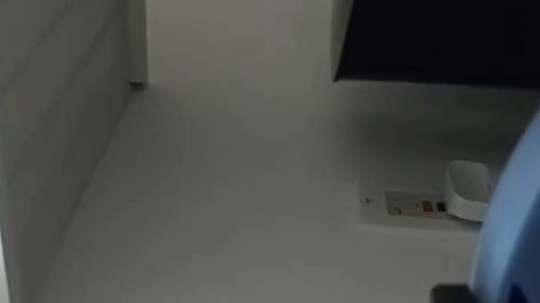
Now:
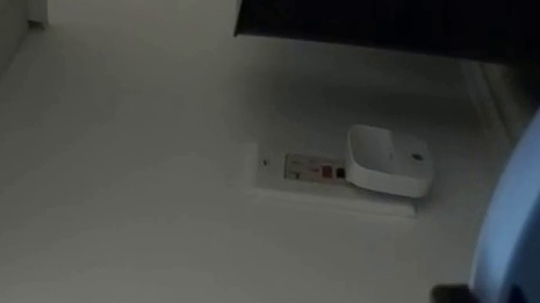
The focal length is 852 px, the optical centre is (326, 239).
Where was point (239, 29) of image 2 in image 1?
[340, 75]
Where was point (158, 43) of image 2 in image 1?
[253, 97]
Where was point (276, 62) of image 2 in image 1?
[372, 106]
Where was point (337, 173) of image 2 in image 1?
[437, 207]
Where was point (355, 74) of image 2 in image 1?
[443, 116]
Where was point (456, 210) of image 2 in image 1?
out of view
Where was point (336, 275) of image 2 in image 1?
hidden
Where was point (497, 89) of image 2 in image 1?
out of view
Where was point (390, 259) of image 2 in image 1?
hidden
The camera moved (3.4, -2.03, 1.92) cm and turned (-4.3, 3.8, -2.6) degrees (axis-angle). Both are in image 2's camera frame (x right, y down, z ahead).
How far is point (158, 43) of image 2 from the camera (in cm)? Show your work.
In image 1: (253, 97)
Lens distortion: small
Without the rotation = (253, 97) rotated by (4.3, -3.8, 2.6) degrees = (202, 24)
Parallax in x = 202 - 158 = 44 px
Pixels from centre = 202 - 326 = -124 px
Depth = (focal length · move right - pixels from centre · move ahead) / parallax = (852 · 3.4 - (-124) · 1.92) / 44 = (2896.8 - (-238.08)) / 44 = 3134.88 / 44 = 71.2 cm
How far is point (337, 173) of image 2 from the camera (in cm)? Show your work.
In image 1: (437, 207)
Lens distortion: small
Without the rotation = (437, 207) rotated by (4.3, -3.8, 2.6) degrees = (383, 147)
Parallax in x = 383 - 337 = 46 px
Pixels from centre = 383 - 326 = 57 px
Depth = (focal length · move right - pixels from centre · move ahead) / parallax = (852 · 3.4 - 57 · 1.92) / 46 = (2896.8 - 109.44) / 46 = 2787.36 / 46 = 60.6 cm
